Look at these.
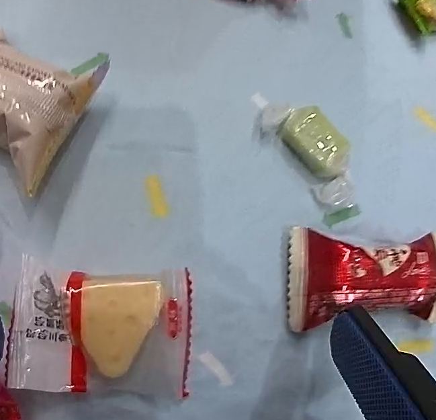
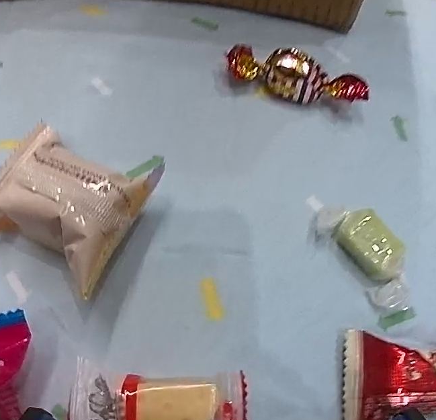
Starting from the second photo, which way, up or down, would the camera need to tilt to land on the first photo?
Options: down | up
down

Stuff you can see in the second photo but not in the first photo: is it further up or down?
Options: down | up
up

